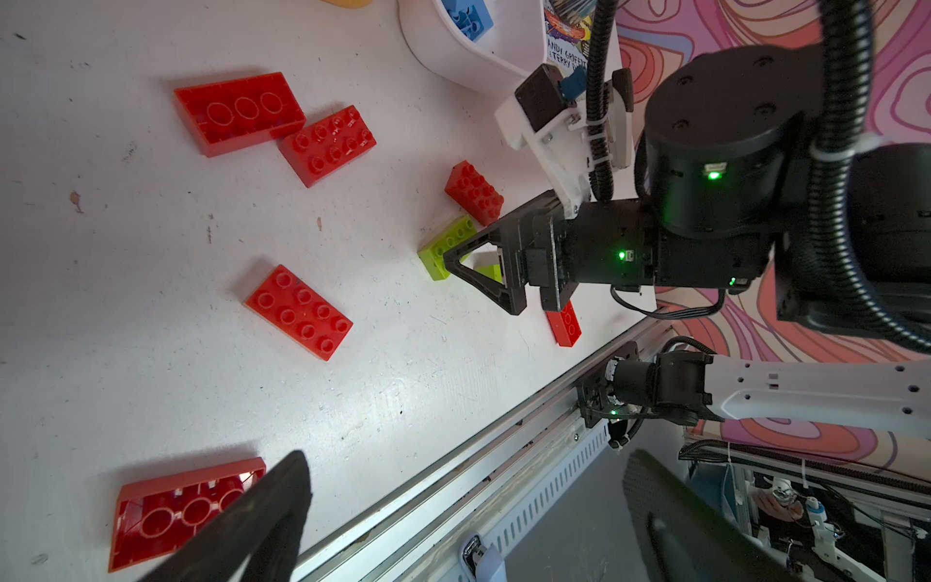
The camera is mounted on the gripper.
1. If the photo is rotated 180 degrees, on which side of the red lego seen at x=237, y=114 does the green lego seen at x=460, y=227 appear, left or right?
left
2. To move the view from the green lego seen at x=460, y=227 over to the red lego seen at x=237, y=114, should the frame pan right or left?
left
